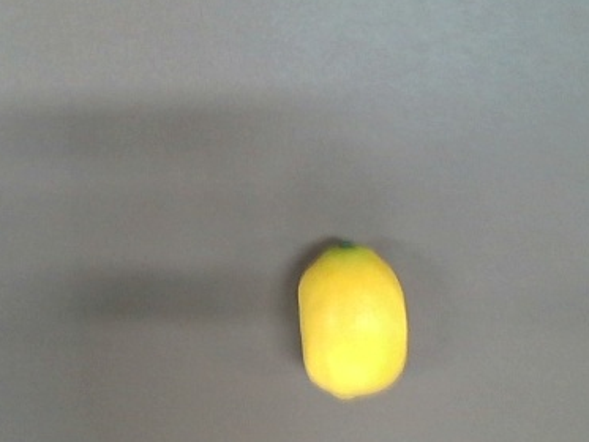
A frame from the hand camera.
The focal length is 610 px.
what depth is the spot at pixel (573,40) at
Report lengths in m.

0.340 m

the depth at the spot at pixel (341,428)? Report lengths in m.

0.397 m

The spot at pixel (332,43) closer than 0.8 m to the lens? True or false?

True

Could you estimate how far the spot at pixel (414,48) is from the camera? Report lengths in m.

0.341 m

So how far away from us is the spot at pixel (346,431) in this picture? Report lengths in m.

0.397 m

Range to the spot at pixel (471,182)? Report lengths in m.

0.358 m

